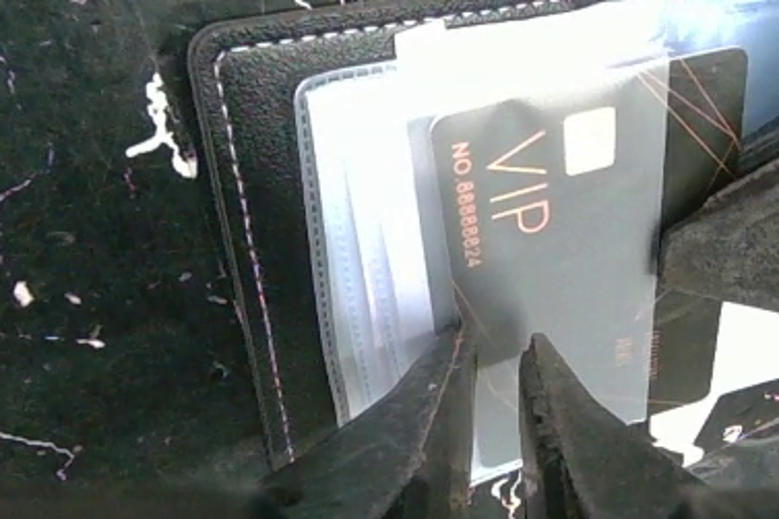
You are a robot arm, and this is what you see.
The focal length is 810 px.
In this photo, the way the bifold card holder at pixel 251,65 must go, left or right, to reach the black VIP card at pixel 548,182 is right.
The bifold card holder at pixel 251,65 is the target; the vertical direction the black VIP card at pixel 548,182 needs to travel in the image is up.
